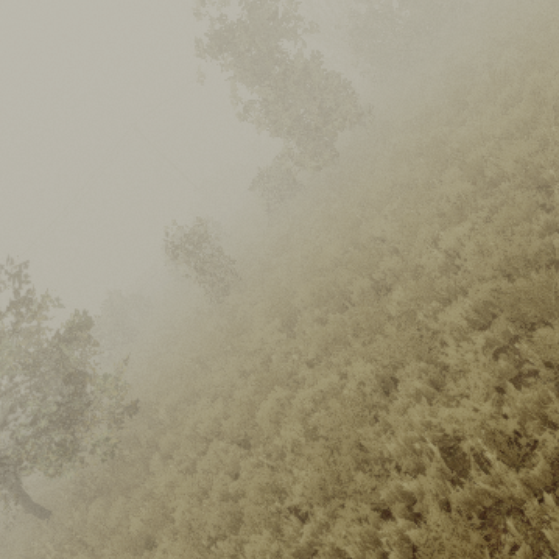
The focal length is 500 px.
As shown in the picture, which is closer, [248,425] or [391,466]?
[391,466]

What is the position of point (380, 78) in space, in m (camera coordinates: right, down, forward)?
(4.62, -9.24, 23.31)

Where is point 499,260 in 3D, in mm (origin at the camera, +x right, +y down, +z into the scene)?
(2551, -214, 5929)

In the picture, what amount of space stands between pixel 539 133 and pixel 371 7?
15.7 metres

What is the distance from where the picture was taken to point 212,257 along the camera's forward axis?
1676cm

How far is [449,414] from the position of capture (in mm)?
4809

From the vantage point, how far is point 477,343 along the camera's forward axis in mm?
5365

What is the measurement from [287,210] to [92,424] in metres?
11.6

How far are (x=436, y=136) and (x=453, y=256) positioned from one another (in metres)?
4.75

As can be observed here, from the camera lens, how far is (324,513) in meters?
5.45

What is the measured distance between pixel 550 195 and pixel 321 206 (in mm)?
9701

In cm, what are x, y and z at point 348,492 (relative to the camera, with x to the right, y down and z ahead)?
(72, 226, 527)

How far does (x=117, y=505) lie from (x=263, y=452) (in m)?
3.85

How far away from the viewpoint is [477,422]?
434 centimetres

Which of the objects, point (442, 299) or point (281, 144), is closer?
point (442, 299)

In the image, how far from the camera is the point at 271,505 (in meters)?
5.91

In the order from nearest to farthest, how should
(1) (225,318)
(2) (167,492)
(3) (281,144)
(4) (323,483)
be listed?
(4) (323,483) → (2) (167,492) → (1) (225,318) → (3) (281,144)

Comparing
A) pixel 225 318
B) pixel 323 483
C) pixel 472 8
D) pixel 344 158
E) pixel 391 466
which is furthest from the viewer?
pixel 472 8

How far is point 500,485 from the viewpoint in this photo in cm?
426

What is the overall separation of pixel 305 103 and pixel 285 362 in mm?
11730

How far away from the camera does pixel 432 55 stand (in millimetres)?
19697

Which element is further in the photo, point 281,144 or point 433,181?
point 281,144
